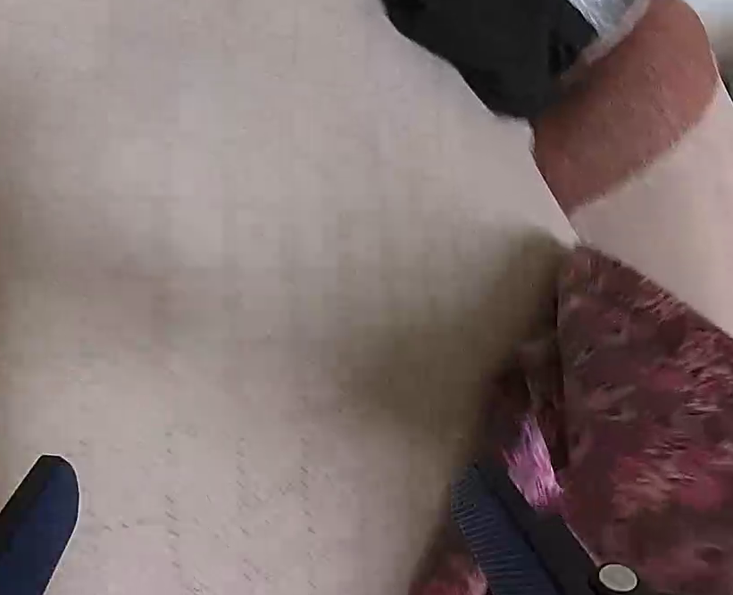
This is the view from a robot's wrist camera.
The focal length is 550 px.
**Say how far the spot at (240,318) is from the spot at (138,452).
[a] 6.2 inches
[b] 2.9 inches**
b

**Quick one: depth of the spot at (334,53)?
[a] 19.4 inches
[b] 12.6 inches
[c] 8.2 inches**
b

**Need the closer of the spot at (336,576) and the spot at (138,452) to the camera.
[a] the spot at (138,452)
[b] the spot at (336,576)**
a

